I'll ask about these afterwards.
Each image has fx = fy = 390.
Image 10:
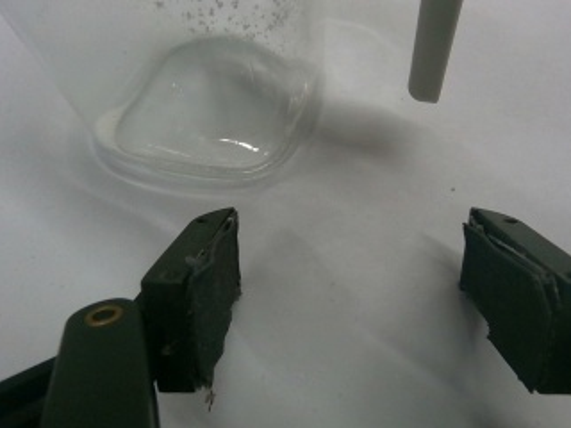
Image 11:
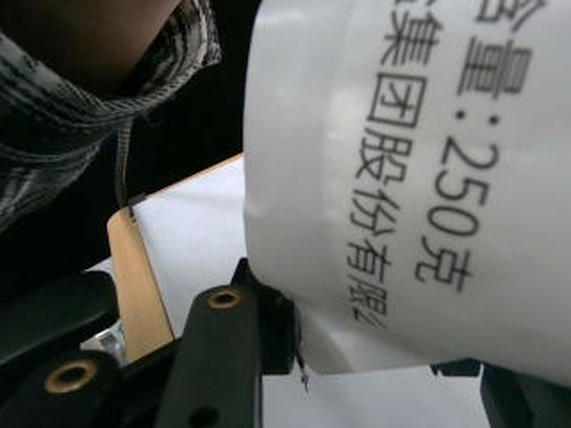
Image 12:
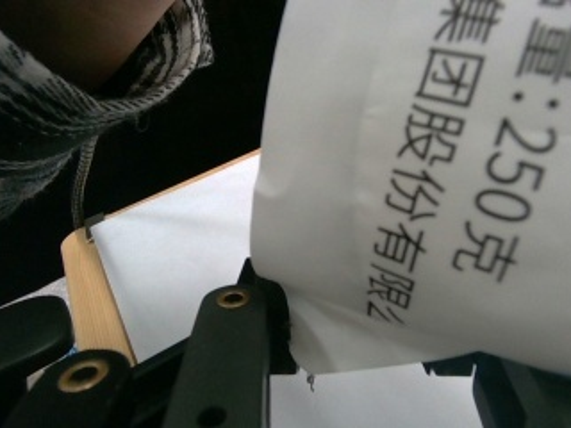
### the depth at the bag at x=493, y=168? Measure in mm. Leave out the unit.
49

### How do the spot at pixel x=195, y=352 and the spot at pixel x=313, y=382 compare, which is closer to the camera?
spot at pixel x=195, y=352

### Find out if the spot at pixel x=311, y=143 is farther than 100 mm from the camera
no

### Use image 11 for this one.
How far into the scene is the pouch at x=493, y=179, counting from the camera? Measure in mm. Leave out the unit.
47

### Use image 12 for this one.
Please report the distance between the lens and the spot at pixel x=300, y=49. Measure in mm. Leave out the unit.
62

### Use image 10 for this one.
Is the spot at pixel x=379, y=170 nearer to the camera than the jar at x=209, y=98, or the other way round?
spot at pixel x=379, y=170

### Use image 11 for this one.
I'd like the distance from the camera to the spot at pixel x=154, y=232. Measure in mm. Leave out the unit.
381

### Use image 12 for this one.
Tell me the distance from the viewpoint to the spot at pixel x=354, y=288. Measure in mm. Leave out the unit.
67

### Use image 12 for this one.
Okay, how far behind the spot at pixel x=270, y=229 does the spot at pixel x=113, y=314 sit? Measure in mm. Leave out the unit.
233

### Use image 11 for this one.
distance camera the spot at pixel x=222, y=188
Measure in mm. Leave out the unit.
402

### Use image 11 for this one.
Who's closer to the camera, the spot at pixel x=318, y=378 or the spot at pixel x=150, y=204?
spot at pixel x=318, y=378

